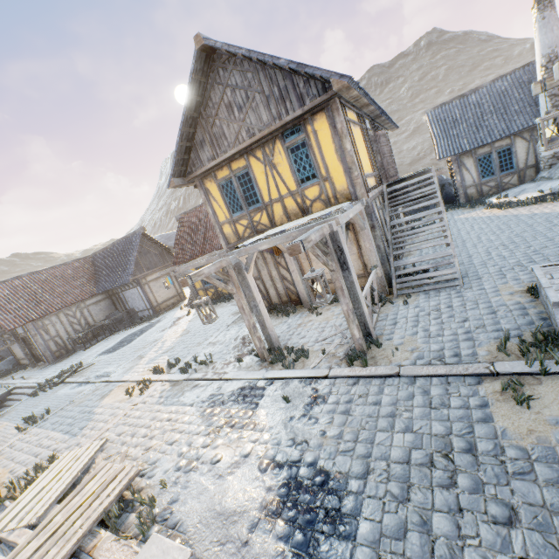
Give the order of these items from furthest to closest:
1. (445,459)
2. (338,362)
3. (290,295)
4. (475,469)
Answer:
(290,295)
(338,362)
(445,459)
(475,469)

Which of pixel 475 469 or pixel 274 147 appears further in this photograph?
pixel 274 147

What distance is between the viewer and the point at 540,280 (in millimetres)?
4969

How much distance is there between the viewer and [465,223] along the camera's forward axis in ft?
43.1

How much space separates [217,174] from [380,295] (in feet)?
23.6

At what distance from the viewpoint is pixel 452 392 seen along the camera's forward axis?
4.38 m

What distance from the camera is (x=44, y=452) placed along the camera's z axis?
739cm

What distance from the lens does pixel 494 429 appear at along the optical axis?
141 inches

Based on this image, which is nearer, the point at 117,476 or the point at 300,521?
the point at 300,521

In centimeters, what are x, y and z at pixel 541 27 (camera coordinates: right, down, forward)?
(1149, -1107, 1228)

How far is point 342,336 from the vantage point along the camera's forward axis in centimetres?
729

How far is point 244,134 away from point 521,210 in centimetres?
1181

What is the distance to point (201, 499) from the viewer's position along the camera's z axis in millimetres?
4230

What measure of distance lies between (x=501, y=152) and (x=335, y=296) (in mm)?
13577

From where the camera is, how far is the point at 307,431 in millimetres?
4703

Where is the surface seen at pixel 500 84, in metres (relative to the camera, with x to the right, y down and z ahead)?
(12.21, -10.81, 15.48)

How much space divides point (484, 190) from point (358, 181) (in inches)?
485

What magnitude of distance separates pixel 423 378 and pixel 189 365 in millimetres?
6817

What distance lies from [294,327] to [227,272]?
3.20 metres

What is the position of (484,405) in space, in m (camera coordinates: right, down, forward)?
(2.90, 1.79, 3.96)

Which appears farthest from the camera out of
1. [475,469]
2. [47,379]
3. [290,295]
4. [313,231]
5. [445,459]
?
[47,379]

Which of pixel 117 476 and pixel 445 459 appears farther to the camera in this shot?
pixel 117 476

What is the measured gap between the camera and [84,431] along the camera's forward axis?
25.1 feet
